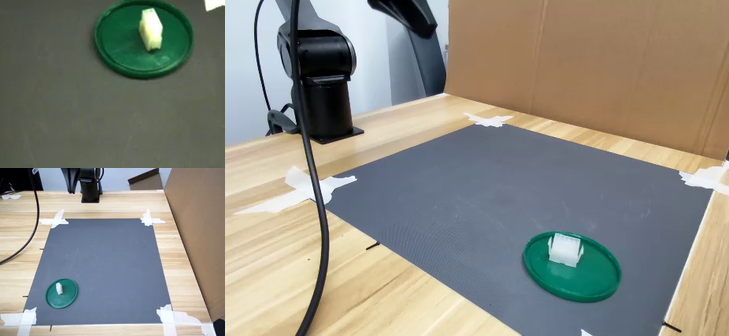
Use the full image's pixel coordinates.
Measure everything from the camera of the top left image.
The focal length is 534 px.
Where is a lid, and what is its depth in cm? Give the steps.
Position in the image: (119, 38)
Edge pixels: (95, 38), (192, 38)
Size in the image = 192 - 95 = 97 px
Physical size ≈ 7.4 cm
Distance = focal length · physical size / size in the image = 534 · 7.4 / 97 = 40.7 cm
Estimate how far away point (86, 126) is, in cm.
36.4
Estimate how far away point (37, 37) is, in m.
0.395
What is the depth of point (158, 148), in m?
0.361
